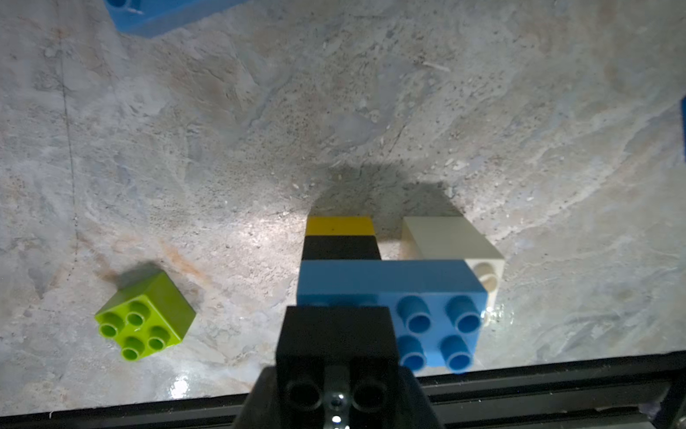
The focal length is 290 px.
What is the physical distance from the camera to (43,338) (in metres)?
0.168

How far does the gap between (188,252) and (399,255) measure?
0.110 meters

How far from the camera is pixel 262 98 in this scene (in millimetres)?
124

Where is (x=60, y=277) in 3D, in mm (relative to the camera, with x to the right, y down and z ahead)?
(-152, 32, 152)

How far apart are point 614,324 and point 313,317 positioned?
20.2cm

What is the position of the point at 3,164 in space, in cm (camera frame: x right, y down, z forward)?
(-15.5, -2.2, 12.8)

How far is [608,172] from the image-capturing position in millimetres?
144

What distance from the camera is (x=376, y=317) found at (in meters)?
0.082

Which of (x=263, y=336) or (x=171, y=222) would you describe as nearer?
(x=171, y=222)

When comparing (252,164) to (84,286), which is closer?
(252,164)

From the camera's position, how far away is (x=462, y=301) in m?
0.094

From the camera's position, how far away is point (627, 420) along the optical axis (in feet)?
0.704

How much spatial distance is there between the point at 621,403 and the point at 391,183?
0.748ft

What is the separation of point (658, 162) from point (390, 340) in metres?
0.162

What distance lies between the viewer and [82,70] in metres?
0.116

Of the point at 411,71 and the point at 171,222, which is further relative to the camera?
the point at 171,222

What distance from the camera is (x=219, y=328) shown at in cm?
17.0

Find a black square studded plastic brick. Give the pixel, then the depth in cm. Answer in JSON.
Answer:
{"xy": [337, 345], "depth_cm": 7.4}

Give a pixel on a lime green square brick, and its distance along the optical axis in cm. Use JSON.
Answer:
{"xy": [146, 316], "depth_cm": 13.8}

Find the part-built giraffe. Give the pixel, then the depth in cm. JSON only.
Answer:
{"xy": [392, 282], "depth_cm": 9.5}
